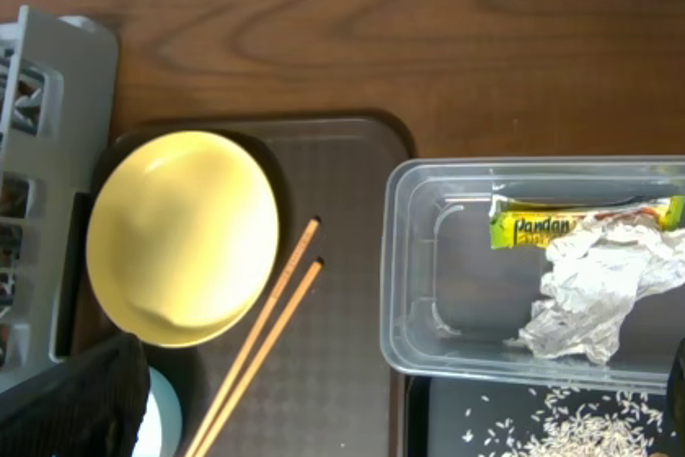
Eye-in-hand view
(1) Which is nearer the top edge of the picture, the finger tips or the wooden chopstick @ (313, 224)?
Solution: the wooden chopstick @ (313, 224)
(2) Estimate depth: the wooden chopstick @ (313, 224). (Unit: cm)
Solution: 45.2cm
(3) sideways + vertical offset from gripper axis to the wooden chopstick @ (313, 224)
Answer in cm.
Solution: 7.7cm to the left and 14.4cm down
